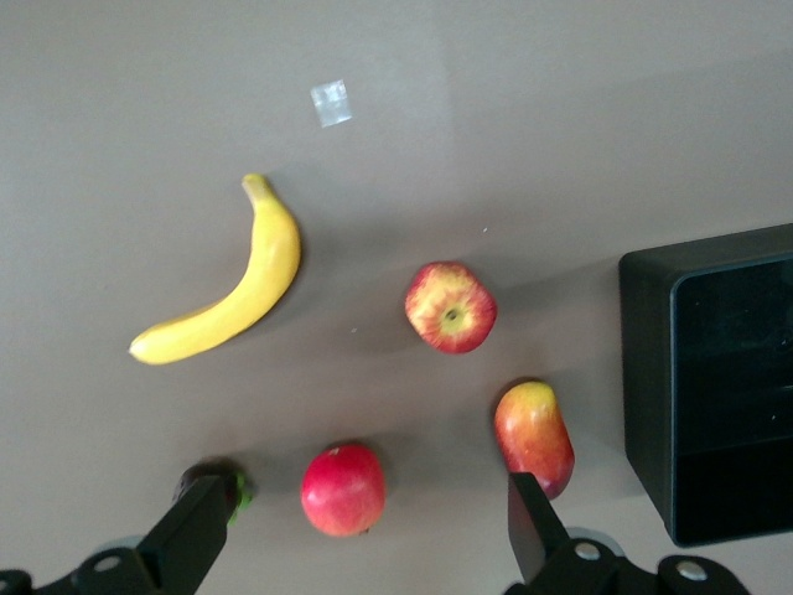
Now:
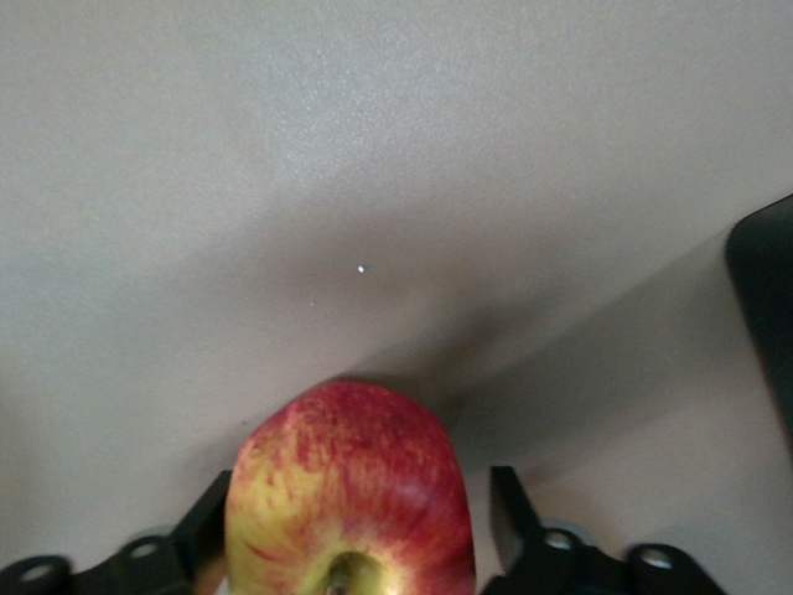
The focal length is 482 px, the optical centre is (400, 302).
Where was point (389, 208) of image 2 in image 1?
[503, 210]
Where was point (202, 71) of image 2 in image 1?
[455, 142]
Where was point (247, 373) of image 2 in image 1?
[428, 257]
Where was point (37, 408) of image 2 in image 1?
[343, 247]
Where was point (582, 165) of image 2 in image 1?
[577, 215]
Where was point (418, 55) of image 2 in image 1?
[531, 159]
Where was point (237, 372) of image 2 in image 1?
[425, 255]
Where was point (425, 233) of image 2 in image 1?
[512, 223]
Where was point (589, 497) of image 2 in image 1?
[540, 346]
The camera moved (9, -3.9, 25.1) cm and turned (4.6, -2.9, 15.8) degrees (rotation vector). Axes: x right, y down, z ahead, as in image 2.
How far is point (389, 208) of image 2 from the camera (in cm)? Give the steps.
Match in image 1: (503, 210)
Lens distortion: small
Corrected for the turn = (503, 210) rotated by (-4.6, 2.9, -15.8) degrees = (503, 221)
Parallax in x = 503 - 389 = 114 px
Pixels from centre = 503 - 400 = 103 px
Depth = (focal length * move right - pixels from centre * move ahead) / parallax = (482 * 9 - 103 * 25.1) / 114 = (4338 - 2585.3) / 114 = 1752.7 / 114 = 15.4 cm
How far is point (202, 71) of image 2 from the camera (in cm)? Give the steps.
Match in image 1: (455, 142)
Lens distortion: small
Corrected for the turn = (455, 142) rotated by (-4.6, 2.9, -15.8) degrees = (438, 171)
Parallax in x = 438 - 202 = 236 px
Pixels from centre = 438 - 400 = 38 px
Depth = (focal length * move right - pixels from centre * move ahead) / parallax = (482 * 9 - 38 * 25.1) / 236 = (4338 - 953.8) / 236 = 3384.2 / 236 = 14.3 cm
